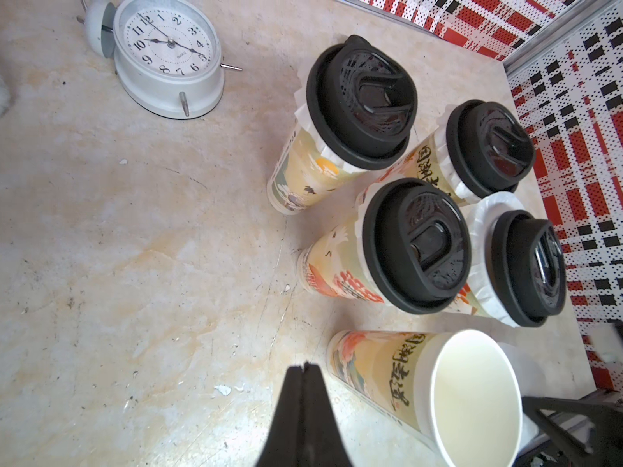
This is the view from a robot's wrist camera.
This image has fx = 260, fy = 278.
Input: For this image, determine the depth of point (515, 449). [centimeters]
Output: 19.1
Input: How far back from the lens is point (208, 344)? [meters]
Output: 0.270
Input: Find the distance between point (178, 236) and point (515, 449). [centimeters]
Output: 33.1
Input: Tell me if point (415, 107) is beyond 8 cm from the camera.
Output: Yes.
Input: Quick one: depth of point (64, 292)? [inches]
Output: 9.1
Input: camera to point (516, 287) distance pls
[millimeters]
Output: 201
